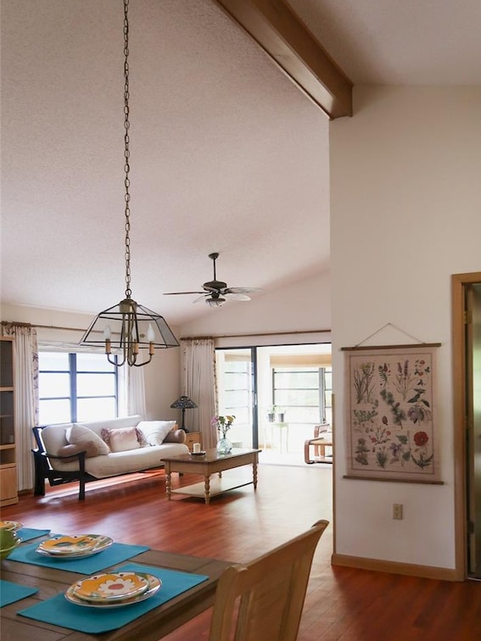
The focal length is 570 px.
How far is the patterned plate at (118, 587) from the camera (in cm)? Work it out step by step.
Edge pixels: (64, 594), (161, 586)
Physical span ≈ 27.3 cm
Span in pixels = √((161 - 64)² + (594 - 586)²) = 97 px
Depth = focal length × physical span / span in pixels = 570 × 27.3 / 97 = 160.4 cm
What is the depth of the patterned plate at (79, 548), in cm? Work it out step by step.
Edge pixels: (36, 548), (112, 544)
Physical span ≈ 28.0 cm
Span in pixels = √((112 - 36)² + (548 - 544)²) = 76 px
Depth = focal length × physical span / span in pixels = 570 × 28.0 / 76 = 210.0 cm
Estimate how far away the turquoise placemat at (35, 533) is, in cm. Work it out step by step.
Edge pixels: (16, 532), (47, 535)
Physical span ≈ 12.9 cm
Span in pixels = √((47 - 16)² + (535 - 532)²) = 31 px
Depth = focal length × physical span / span in pixels = 570 × 12.9 / 31 = 237.2 cm
